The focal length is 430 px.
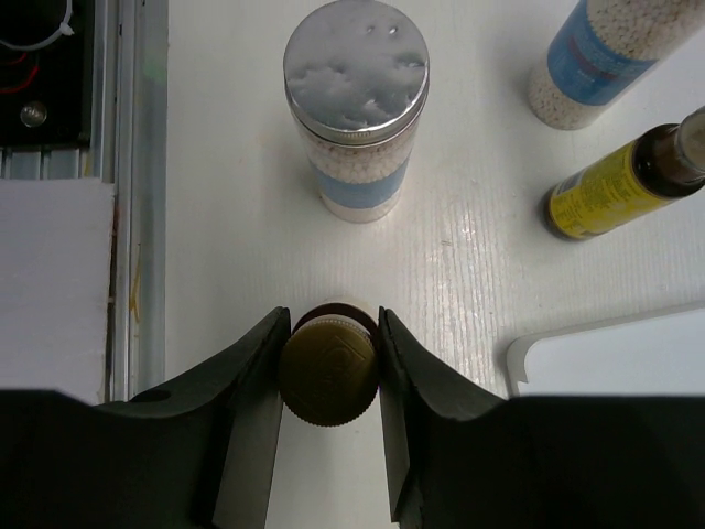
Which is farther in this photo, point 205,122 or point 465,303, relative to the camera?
point 205,122

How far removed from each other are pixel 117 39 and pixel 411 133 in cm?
28.2

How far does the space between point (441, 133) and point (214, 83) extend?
0.17 metres

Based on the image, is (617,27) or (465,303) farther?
(465,303)

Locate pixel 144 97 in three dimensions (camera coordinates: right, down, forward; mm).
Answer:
(-160, -134, 329)

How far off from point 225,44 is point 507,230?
0.835 feet

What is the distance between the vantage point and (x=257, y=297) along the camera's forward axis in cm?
30.6

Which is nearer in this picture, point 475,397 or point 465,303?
point 475,397

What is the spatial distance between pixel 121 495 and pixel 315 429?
0.26 m

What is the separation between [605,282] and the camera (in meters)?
0.30

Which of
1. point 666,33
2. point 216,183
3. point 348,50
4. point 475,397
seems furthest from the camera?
point 216,183

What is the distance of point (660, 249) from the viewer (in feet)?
0.98

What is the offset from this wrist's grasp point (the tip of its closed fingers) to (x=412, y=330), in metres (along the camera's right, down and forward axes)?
(0.048, 0.024, 0.151)

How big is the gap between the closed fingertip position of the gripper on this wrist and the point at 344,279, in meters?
0.16

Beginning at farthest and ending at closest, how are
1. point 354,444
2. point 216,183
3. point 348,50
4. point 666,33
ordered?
point 216,183 → point 354,444 → point 666,33 → point 348,50

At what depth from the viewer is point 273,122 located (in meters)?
0.32

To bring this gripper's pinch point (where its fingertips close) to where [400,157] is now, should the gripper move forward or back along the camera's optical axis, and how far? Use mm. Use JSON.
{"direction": "forward", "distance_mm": 57}

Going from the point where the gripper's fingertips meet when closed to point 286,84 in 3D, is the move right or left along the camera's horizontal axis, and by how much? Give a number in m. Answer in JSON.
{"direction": "left", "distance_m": 0.019}

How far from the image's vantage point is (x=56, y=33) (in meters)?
0.32

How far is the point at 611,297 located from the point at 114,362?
1.160 feet

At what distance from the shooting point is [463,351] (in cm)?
29.7

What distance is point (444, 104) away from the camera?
0.32 metres

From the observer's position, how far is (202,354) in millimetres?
303

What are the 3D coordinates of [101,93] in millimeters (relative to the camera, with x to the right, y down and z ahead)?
(-193, -137, 328)

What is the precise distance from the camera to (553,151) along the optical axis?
31.0cm

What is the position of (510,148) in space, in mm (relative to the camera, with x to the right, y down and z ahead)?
(114, -89, 312)

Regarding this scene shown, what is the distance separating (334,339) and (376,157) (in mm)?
102
